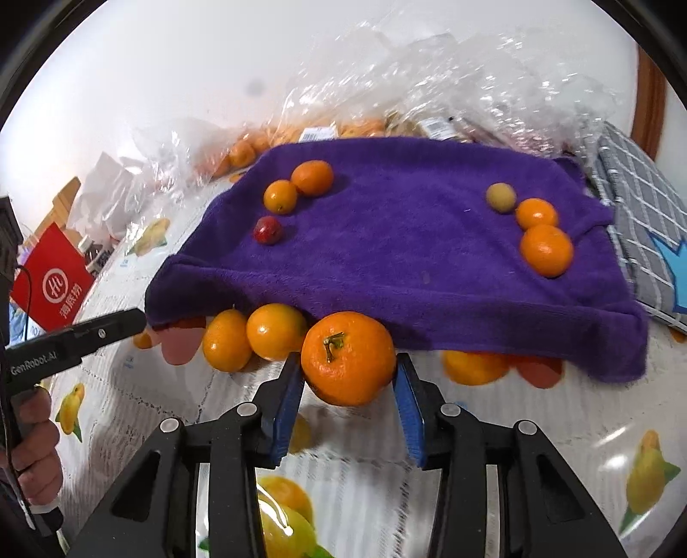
estimated width of the large orange at (347, 353) (centimeters) = 3.8
the large orange at (347, 353) camera distance (centimeters) = 9.8
depth of the tangerine at (533, 212) (centimeters) = 16.4
